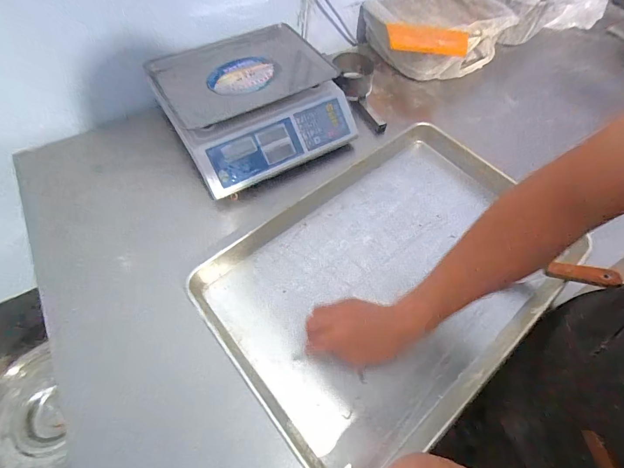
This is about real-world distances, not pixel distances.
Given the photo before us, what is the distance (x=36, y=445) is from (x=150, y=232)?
0.616m

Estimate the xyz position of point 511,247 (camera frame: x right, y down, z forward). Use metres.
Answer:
(0.237, 0.016, 0.390)

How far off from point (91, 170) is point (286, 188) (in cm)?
39.2

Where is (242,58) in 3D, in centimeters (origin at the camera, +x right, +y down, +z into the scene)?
(-15.0, -37.8, 70.8)

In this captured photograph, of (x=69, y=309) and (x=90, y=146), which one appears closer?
(x=69, y=309)

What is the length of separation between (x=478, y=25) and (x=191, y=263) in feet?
2.819

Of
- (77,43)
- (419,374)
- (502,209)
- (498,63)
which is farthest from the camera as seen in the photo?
(498,63)

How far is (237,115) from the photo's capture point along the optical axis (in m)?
0.602

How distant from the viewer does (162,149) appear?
72.3 centimetres

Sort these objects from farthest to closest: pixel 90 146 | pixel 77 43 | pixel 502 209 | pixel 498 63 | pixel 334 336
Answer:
1. pixel 498 63
2. pixel 90 146
3. pixel 77 43
4. pixel 334 336
5. pixel 502 209

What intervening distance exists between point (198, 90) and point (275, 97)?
5.99 inches

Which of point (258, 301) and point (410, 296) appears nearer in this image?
point (410, 296)

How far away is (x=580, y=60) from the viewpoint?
0.978m

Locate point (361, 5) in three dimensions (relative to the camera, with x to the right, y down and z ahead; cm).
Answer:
(13.2, -60.7, 87.2)

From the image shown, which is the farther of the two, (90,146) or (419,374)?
(90,146)

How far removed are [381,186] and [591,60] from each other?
33.78 inches

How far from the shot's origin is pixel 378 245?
611mm

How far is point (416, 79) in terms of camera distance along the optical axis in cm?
86.0

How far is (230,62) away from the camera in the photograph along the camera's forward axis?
692 mm

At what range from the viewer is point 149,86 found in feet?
2.378

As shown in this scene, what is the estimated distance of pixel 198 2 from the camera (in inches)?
28.33

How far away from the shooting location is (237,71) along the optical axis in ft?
2.209

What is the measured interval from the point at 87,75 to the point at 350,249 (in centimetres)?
63.9
